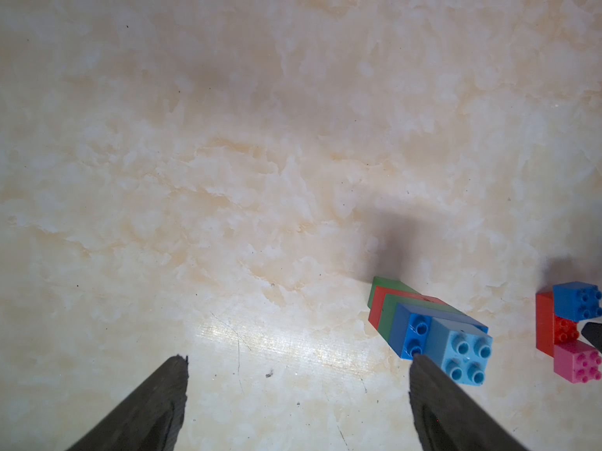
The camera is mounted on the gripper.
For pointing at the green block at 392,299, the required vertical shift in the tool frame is down.
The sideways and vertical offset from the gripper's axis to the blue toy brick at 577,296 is 29.0 cm right and 9.2 cm down.
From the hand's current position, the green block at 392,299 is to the right.
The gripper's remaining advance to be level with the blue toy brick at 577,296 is 14.6 cm.
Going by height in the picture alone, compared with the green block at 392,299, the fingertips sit lower.
